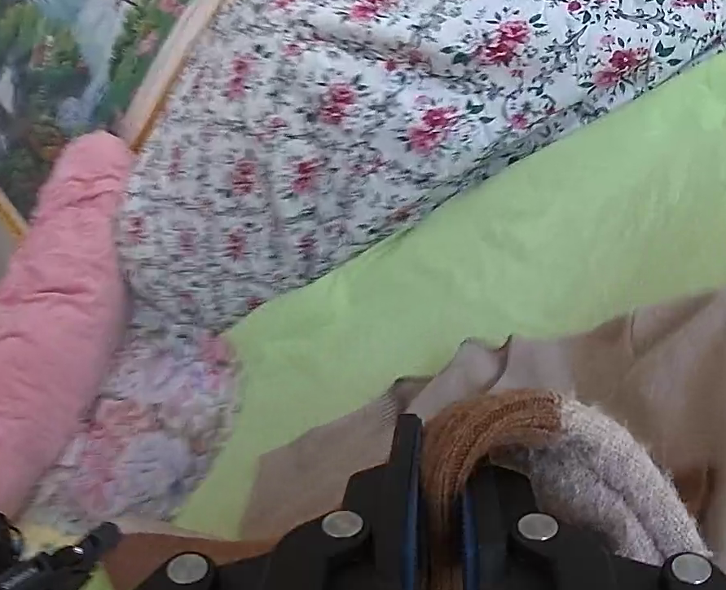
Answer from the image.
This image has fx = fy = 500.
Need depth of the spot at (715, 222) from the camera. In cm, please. 27.6 centimetres
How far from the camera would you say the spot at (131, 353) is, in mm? 808 millimetres
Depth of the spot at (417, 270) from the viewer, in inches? 20.8 inches
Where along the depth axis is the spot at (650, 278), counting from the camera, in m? 0.306 metres
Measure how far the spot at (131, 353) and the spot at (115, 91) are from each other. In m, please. 0.524 metres
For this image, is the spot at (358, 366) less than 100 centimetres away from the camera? Yes
